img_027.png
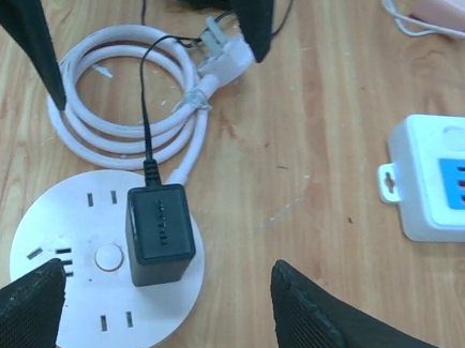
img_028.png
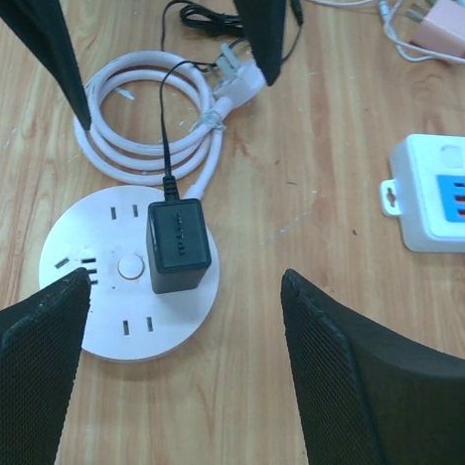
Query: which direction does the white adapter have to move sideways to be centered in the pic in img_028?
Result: right
